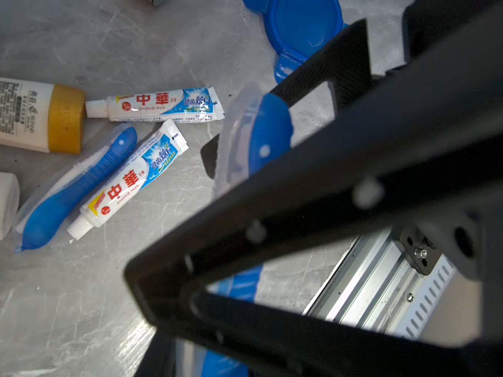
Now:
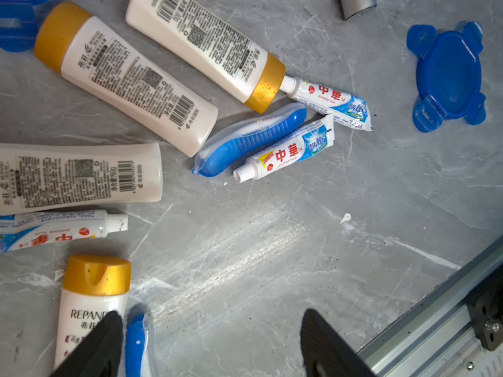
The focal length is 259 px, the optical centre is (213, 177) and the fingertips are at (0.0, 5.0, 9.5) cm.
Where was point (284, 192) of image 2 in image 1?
[147, 221]
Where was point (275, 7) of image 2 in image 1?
[60, 22]
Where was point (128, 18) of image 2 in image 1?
out of view
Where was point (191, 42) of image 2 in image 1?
out of view
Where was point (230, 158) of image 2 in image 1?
[55, 218]
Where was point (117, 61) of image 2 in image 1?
out of view
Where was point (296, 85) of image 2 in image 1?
[107, 108]
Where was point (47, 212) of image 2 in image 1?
out of view
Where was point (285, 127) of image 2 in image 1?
[114, 157]
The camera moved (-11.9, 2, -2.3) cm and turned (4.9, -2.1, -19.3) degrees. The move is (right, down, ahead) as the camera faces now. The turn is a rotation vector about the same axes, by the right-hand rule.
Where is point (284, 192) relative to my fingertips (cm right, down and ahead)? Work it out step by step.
Same point in image 1: (147, 221)
Lens distortion: small
Without the rotation = (147, 221) rotated by (-4.9, 2.1, 19.3) degrees = (141, 220)
Disparity in x = 141 − 284 = -143 px
Pixels from centre = 141 − 213 = -72 px
Depth = (focal length × move right − pixels from centre × move ahead) / disparity = (259 × (-11.9) − (-72) × (-2.3)) / (-143) = (-3082.1 − 165.6) / (-143) = -3247.7 / (-143) = 22.7 cm
Right of the camera = (x − centre x) × depth / focal length = (284 − 213) × 22.7 / 259 = 6.2 cm
Down from the camera = (y − centre y) × depth / focal length = (192 − 177) × 22.7 / 259 = 1.3 cm
From the fingertips = (right, down, depth) − fingertips = (6.2, 1.3, 22.7) − (0.0, 5.0, 9.5) = (6.2, -3.7, 13.2) cm
Is that point where the fingertips would close? no
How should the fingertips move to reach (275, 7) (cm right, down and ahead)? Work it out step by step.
Same point in image 1: (60, 22)
Lens distortion: small
Without the rotation = (60, 22) rotated by (-4.9, 2.1, 19.3) degrees = (132, 16)
Disparity in x = 132 − 275 = -143 px
Pixels from centre = 132 − 213 = -81 px
Depth = (focal length × move right − pixels from centre × move ahead) / disparity = (259 × (-11.9) − (-81) × (-2.3)) / (-143) = (-3082.1 − 186.3) / (-143) = -3268.4 / (-143) = 22.9 cm
Right of the camera ≈ 5.5 cm
Down from the camera ≈ -14.1 cm
From the fingertips = (right, down, depth) − fingertips = (5.5, -14.1, 22.9) − (0.0, 5.0, 9.5) = (5.5, -19.1, 13.4) cm
Is that point where the fingertips would close? no
